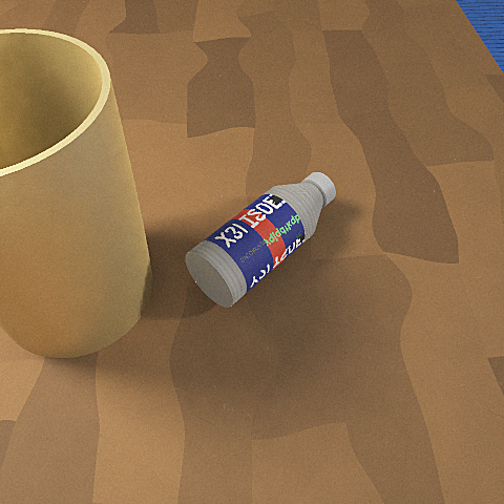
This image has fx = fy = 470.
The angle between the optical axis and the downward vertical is 37 degrees.
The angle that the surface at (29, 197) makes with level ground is 90 degrees.
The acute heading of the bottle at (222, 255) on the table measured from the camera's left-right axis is 47 degrees.
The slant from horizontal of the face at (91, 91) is 90 degrees.
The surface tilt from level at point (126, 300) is 88 degrees.
